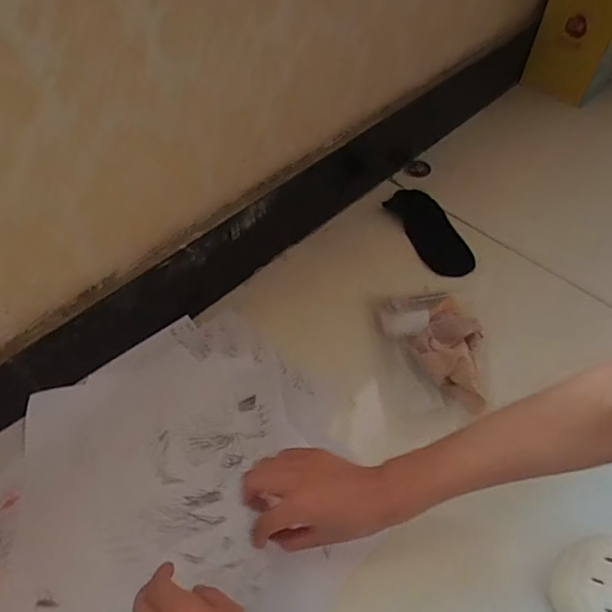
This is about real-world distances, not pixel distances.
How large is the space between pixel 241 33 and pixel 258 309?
1.108ft

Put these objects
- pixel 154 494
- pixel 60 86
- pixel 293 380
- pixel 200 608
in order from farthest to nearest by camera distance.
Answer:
1. pixel 293 380
2. pixel 154 494
3. pixel 60 86
4. pixel 200 608

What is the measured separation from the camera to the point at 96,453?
1.832ft

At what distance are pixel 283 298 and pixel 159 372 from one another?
8.00 inches

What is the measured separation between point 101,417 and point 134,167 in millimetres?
288

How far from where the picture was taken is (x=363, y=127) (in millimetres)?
746

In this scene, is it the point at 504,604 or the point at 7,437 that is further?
the point at 7,437

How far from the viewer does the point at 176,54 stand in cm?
47.8

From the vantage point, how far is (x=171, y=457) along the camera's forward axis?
1.827 ft

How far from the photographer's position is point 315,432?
579 millimetres

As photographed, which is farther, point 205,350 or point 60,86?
point 205,350

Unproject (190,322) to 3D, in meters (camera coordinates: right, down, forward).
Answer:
(-0.155, 0.022, 0.660)

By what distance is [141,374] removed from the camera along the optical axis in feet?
2.00

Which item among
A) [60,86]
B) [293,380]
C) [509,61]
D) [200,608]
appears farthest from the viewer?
[509,61]

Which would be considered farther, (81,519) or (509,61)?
(509,61)

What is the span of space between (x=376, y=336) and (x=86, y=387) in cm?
36.0

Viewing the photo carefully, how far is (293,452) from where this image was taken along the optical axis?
44.8cm

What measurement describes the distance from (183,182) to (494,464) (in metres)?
0.43

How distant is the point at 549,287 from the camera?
711 millimetres

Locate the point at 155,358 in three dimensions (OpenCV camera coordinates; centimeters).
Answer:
(-19.1, 6.6, 62.4)

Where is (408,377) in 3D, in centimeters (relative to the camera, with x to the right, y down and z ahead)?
(12.2, 8.5, 58.7)

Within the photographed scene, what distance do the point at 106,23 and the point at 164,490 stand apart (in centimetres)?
45.4

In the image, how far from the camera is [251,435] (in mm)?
551
